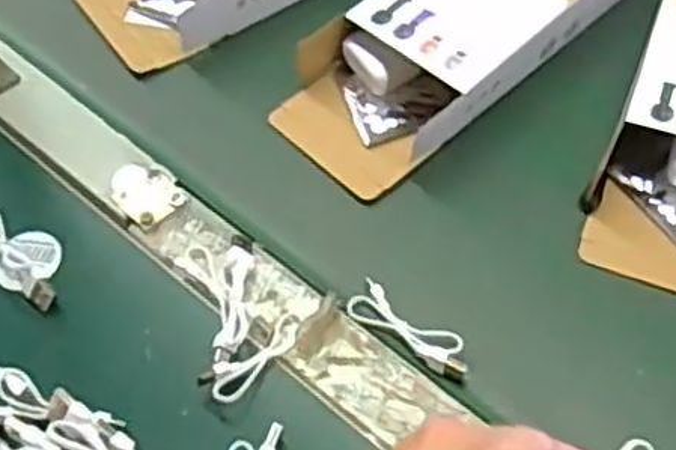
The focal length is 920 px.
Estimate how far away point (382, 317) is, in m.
0.475
